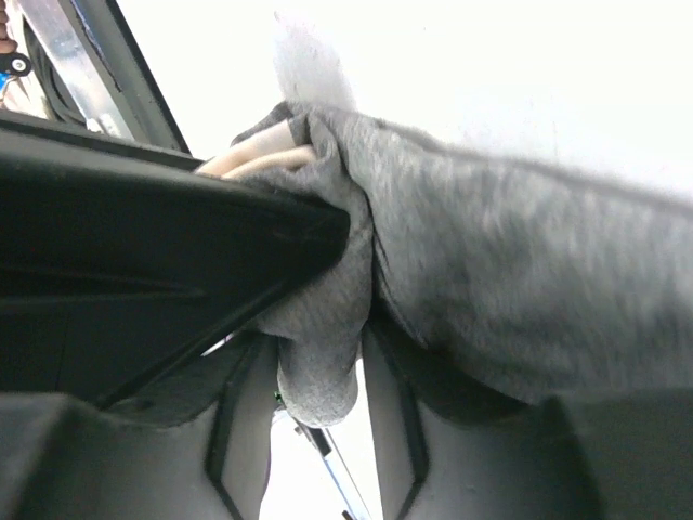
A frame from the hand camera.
How distant is the underwear near [567, 261] from the point at [149, 367]?
8.0 centimeters.

Tell which is farther away: the point at [371, 480] or the point at [97, 147].
The point at [371, 480].

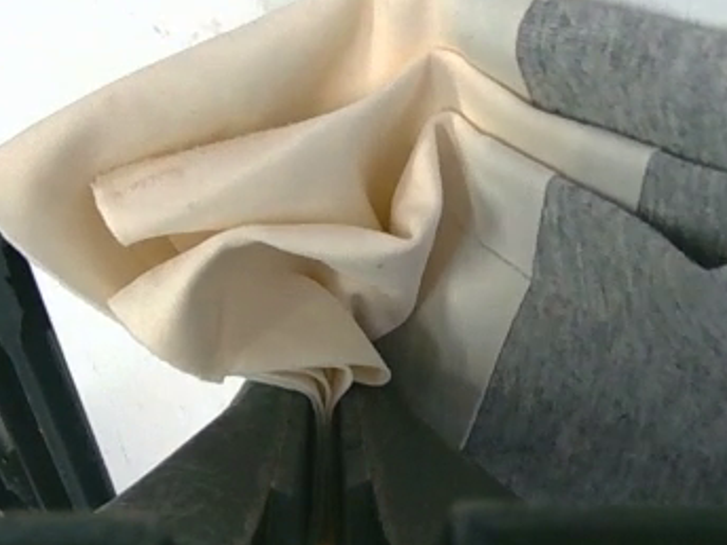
How distant is the point at [411, 146] from the pale beige strip near [296, 220]?
1.7 centimeters.

